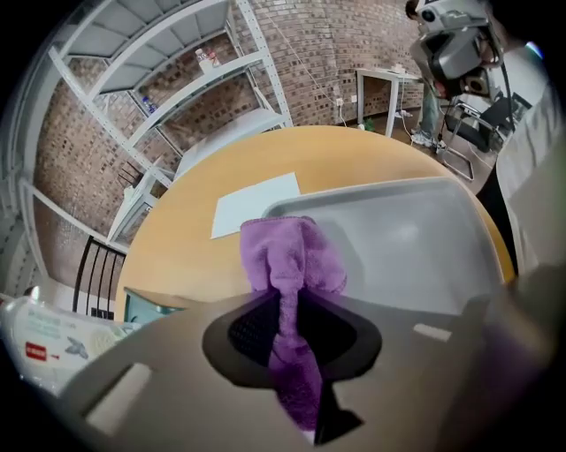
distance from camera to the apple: No apple visible
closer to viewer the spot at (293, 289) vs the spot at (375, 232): The spot at (293, 289)
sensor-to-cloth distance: 103 mm
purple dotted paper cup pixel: Purple dotted paper cup not found
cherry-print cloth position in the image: Cherry-print cloth not found
